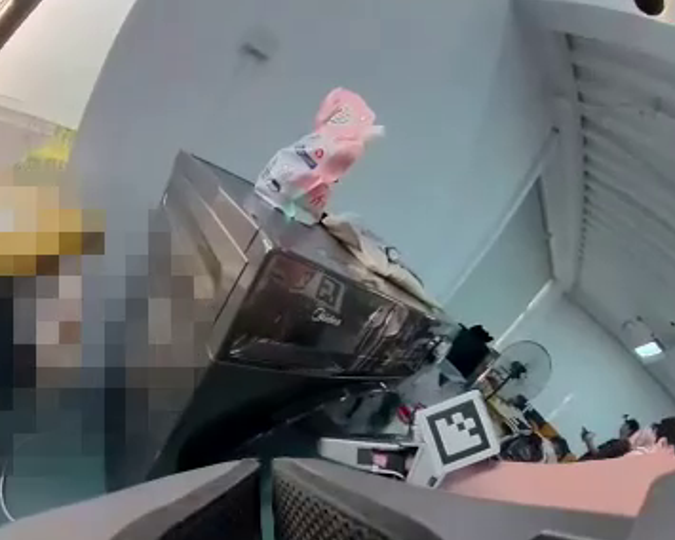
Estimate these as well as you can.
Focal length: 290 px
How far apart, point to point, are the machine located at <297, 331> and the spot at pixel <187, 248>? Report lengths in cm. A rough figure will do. Roughly 21 centimetres.
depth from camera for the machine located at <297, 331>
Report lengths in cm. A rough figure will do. Roughly 31 centimetres.
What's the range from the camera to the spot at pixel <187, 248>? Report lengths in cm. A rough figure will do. Roughly 37 centimetres.
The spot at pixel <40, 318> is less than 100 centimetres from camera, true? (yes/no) Yes.
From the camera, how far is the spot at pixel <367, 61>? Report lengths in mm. Roughly 960 millimetres.
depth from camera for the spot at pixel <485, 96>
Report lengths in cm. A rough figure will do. Roughly 137 centimetres.
